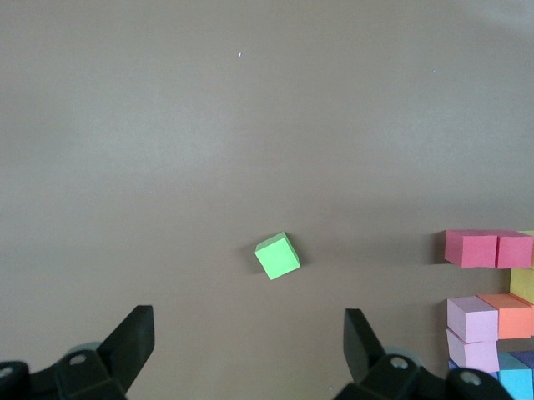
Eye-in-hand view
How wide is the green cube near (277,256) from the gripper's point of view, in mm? 61
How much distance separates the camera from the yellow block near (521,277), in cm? 62.3
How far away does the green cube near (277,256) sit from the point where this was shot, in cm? 57.6
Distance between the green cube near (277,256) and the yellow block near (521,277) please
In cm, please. 48.1
